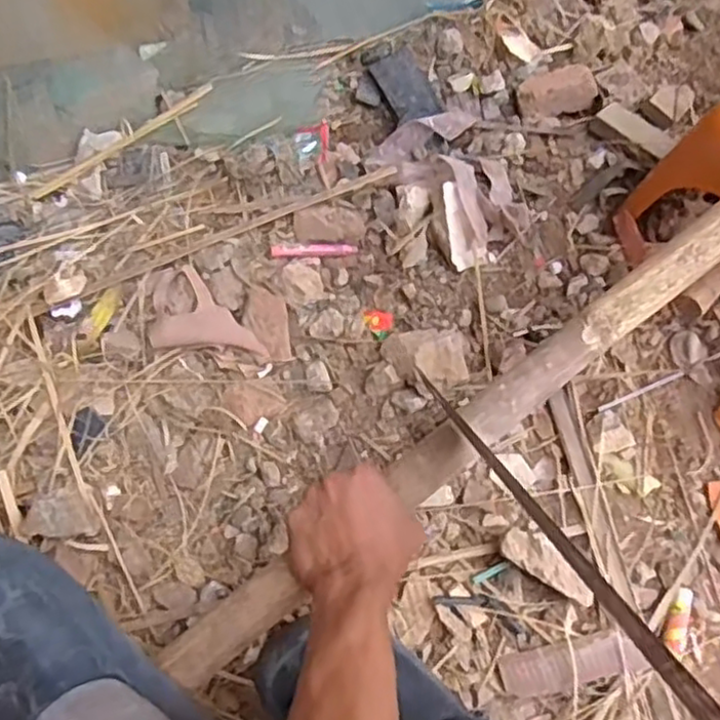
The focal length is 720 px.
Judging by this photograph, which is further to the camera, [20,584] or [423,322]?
[423,322]

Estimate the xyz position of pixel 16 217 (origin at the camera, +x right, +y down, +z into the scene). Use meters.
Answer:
(-0.371, -0.154, 0.774)

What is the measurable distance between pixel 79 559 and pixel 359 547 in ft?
0.973

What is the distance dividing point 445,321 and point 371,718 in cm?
46.7

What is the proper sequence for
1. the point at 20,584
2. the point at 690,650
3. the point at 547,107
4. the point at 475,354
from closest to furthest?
the point at 20,584 → the point at 690,650 → the point at 475,354 → the point at 547,107

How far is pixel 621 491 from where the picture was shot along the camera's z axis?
0.728 meters

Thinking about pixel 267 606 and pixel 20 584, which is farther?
pixel 267 606

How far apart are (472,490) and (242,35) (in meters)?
0.615

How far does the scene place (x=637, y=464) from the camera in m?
0.735

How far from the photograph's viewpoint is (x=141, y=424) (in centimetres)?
71.3

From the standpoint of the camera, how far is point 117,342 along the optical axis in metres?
0.752

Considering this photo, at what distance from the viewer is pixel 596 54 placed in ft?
2.942

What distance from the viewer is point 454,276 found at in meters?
0.799

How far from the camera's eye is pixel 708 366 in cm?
76.3

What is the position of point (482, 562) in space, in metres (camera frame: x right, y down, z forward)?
(0.120, 0.199, 0.703)

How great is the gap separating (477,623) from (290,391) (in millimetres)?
294

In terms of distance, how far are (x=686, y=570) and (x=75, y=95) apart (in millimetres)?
829

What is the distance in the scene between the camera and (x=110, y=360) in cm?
74.7

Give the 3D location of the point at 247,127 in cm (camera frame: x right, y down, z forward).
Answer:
(-13.2, -27.4, 84.3)

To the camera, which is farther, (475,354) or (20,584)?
(475,354)

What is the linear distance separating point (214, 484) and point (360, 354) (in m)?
0.208

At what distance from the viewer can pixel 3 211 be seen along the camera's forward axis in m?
0.762

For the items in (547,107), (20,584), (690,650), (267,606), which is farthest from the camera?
(547,107)
